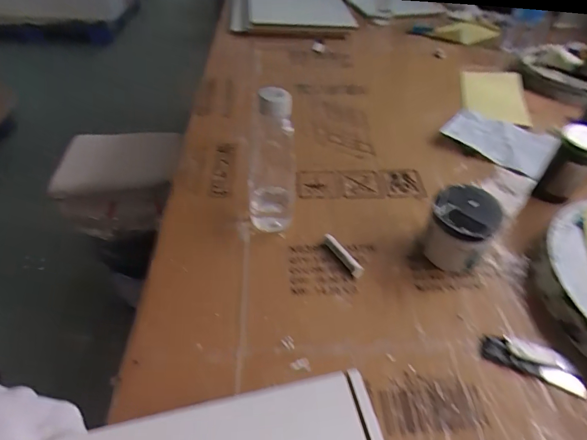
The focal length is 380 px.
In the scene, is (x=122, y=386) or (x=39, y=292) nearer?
(x=122, y=386)

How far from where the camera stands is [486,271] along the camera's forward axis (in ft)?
1.51

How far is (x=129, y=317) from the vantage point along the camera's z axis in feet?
4.30

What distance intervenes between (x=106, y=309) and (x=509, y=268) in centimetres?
125.2

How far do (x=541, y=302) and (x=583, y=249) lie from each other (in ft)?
0.34

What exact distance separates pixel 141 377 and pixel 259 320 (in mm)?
123

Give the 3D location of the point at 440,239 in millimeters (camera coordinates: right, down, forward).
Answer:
(178, 24, 449)

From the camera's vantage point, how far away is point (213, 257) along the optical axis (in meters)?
0.47

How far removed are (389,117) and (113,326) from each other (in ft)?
3.75

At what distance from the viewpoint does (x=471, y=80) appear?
2.424 feet

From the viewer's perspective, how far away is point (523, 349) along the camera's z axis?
38.1 cm

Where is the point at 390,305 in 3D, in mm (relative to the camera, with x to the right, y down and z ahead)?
(112, 98, 432)

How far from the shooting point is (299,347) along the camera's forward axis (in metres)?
0.40

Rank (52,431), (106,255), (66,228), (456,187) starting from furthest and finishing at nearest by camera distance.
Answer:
1. (66,228)
2. (106,255)
3. (456,187)
4. (52,431)

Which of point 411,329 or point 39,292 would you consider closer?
point 411,329

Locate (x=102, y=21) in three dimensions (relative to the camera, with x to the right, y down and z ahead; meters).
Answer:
(-0.846, -0.884, 1.753)

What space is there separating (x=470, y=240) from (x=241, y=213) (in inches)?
11.46

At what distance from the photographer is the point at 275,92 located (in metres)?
0.40

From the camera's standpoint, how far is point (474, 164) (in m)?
0.63

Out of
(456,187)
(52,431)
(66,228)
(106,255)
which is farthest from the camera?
(66,228)

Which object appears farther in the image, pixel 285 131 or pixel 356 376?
pixel 285 131

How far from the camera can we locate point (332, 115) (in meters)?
0.71

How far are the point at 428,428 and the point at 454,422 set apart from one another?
0.083 ft
